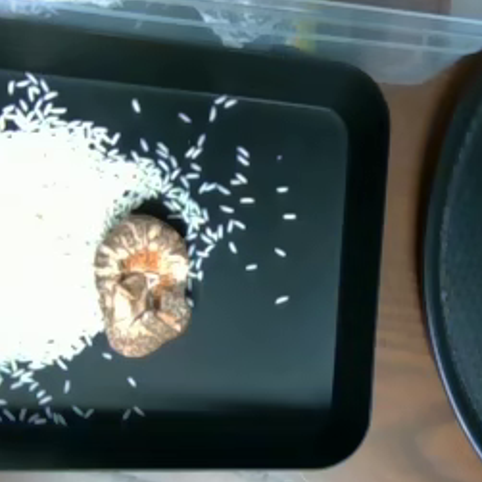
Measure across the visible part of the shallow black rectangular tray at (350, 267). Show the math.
Physical size ~ 19.5 cm
Edges: (52, 25), (52, 469)
Apparent size = 469 - 25 = 444 px
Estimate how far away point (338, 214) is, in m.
0.322
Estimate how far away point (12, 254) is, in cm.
29.0
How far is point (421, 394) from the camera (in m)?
0.344
